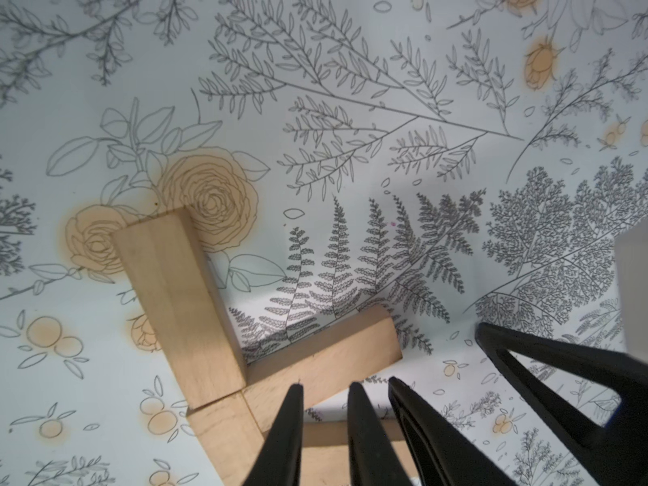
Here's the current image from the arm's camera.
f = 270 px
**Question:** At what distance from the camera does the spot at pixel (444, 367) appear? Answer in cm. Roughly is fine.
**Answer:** 16

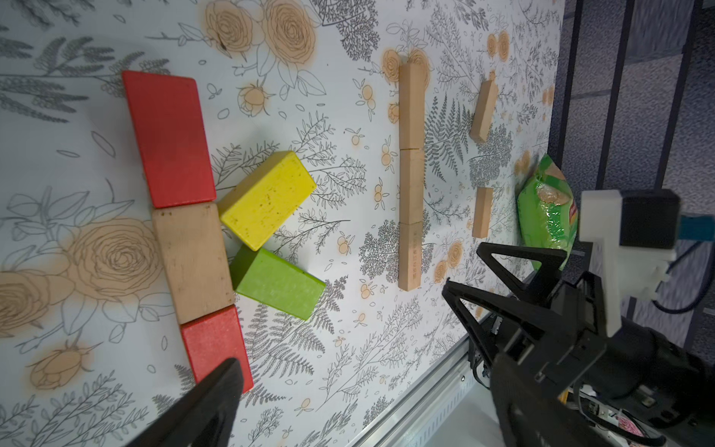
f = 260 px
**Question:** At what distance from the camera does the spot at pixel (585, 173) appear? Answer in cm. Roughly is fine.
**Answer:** 60

